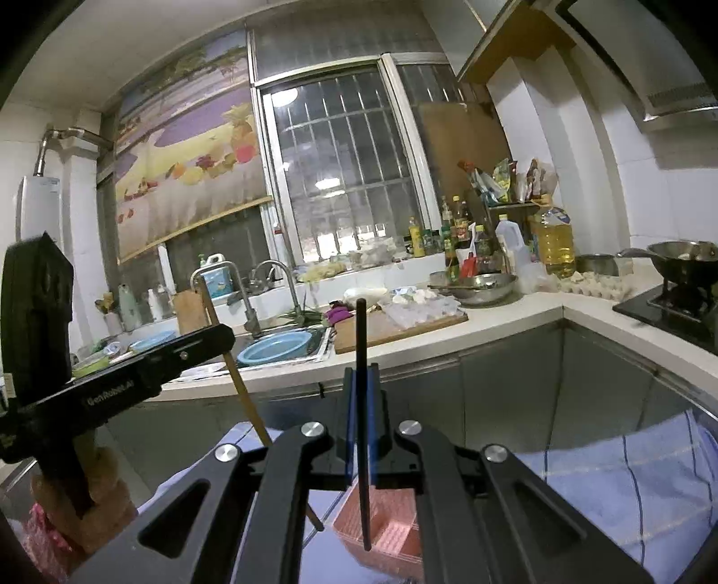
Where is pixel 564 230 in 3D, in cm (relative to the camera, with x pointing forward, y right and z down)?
(77.2, 73.2, -27.8)

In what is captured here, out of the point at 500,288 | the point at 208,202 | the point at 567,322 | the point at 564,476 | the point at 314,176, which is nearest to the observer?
the point at 564,476

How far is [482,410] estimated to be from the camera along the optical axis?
728 millimetres

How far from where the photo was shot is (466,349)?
0.688 m

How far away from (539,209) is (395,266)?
0.674 metres

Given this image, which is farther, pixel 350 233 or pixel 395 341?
pixel 350 233

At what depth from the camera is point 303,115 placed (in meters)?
1.224

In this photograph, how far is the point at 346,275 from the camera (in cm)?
117.1

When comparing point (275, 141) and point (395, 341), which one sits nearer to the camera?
point (395, 341)

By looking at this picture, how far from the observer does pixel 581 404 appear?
1.989 feet

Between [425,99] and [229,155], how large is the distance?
1088 millimetres

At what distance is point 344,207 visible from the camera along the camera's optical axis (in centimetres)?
135.1

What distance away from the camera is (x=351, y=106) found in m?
1.227

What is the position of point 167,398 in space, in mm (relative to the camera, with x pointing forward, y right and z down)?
(712, -640, 302)

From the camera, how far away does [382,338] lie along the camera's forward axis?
0.746 meters

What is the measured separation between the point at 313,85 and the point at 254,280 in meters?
1.154

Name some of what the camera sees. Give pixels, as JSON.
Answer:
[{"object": "black chopstick", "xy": [361, 333]}]

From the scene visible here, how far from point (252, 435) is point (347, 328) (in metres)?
0.455
